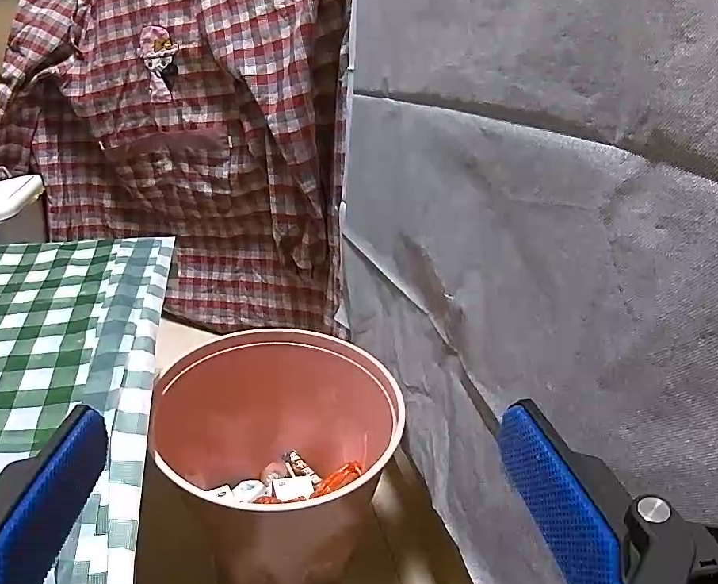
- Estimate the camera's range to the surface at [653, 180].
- approx. 17.7 cm
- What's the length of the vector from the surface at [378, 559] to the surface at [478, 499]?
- approx. 30.4 cm
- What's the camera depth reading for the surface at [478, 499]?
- approx. 34.5 cm
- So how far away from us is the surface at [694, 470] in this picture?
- approx. 15.6 cm
